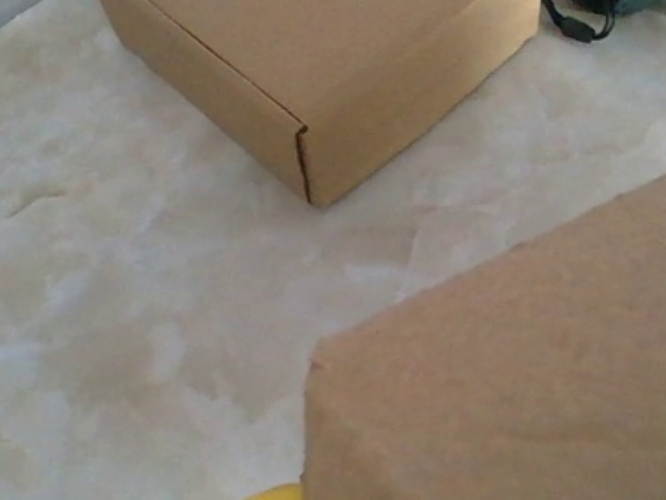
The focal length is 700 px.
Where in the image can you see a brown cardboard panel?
[608, 440]

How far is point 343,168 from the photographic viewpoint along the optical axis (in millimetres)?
297

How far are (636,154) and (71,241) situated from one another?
0.256 m

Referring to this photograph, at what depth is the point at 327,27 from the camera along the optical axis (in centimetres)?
29.2

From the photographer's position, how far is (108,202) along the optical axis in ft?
1.045

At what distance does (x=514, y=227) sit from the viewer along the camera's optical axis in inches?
11.77

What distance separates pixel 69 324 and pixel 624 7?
0.963 feet

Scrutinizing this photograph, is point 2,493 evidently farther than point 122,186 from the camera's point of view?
No

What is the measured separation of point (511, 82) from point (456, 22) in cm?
5.8

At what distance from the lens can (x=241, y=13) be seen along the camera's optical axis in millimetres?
300

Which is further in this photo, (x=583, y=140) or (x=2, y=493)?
(x=583, y=140)

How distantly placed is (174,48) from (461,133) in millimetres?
136

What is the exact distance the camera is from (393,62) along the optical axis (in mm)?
281

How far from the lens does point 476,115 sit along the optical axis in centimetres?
33.0

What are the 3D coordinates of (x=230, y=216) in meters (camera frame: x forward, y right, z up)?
(0.310, -0.046, 0.015)

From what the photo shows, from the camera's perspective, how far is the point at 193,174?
323 mm

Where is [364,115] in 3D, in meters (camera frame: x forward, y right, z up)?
(0.285, 0.013, 0.054)

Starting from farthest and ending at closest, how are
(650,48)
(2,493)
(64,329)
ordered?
(650,48), (64,329), (2,493)
